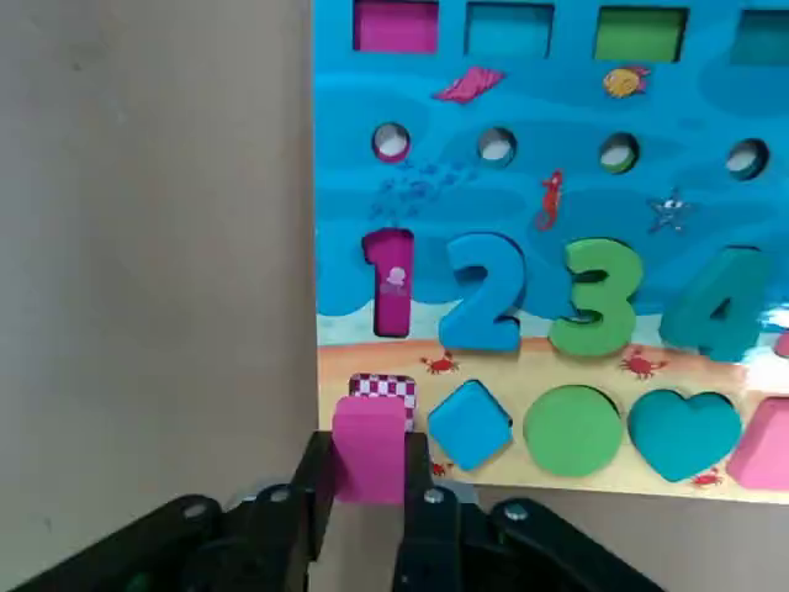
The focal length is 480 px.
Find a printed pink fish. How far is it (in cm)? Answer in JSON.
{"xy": [481, 79], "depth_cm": 13.7}
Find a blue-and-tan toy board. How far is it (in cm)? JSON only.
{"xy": [551, 181], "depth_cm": 14.4}
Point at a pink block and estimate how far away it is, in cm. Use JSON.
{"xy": [367, 426], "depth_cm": 14.1}
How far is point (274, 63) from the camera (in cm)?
14.5
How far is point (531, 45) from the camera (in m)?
0.135
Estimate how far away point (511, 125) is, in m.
0.140
